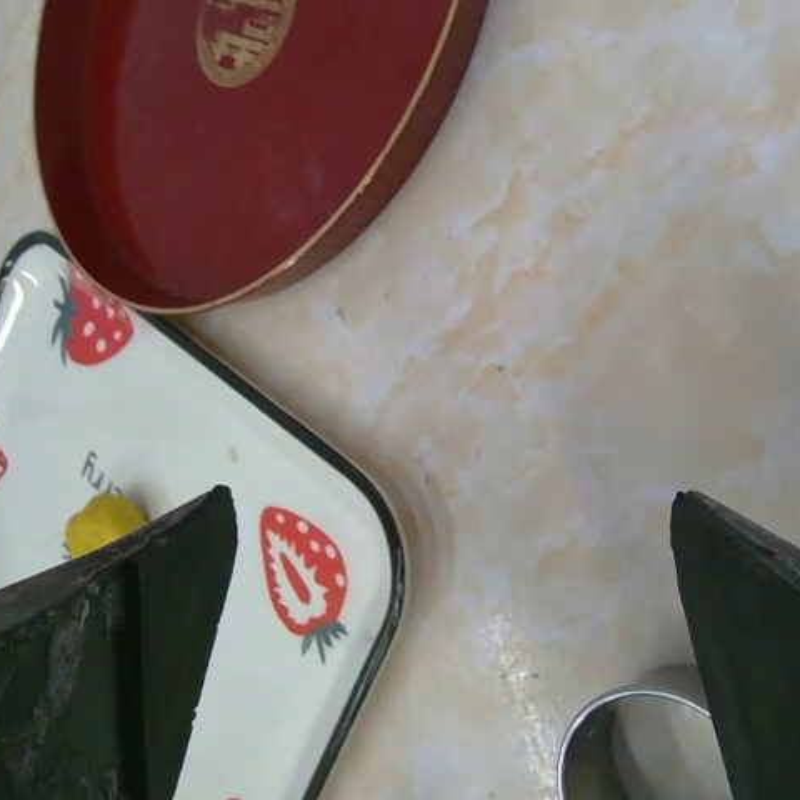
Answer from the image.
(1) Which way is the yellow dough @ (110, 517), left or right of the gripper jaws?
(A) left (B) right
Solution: (A) left
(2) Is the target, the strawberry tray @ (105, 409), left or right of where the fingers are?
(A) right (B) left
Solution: (B) left
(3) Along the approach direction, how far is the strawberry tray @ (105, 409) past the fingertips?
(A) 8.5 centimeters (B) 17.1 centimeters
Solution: (B) 17.1 centimeters
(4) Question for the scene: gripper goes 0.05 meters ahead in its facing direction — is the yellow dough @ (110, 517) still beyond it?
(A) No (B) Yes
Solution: (B) Yes
